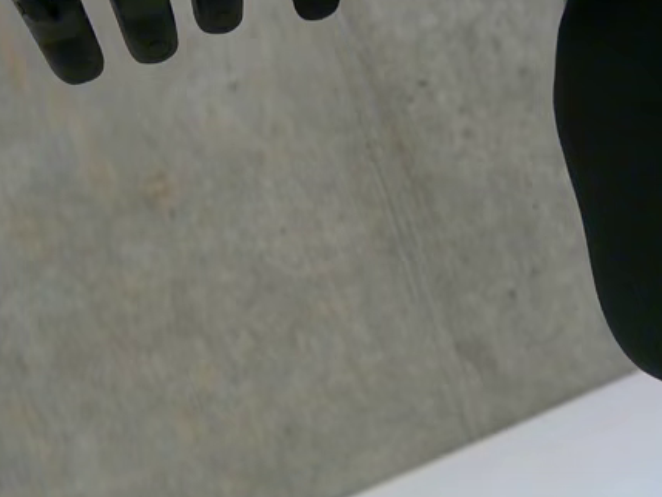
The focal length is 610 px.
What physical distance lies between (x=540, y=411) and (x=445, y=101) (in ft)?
1.299

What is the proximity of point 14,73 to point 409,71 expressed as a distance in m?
0.434

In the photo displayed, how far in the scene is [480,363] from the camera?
73.0cm

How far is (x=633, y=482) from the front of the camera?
541mm

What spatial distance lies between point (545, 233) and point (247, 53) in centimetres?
41.4

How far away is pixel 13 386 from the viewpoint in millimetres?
650

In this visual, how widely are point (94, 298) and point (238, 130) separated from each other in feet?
0.794

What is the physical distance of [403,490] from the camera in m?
0.677

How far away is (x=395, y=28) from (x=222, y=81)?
0.690 ft

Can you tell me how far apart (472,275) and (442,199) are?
9.8 cm

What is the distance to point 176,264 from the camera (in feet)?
2.203

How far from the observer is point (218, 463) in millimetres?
684

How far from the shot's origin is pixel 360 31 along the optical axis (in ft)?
2.285

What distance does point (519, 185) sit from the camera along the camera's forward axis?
0.731m

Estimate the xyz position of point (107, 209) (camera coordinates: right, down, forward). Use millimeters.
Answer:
(-243, -43, 659)

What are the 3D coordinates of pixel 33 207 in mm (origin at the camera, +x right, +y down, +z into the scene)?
(-319, -44, 648)

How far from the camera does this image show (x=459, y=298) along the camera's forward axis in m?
0.724

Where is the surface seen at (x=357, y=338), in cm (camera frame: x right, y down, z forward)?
(3.1, 10.5, 70.6)
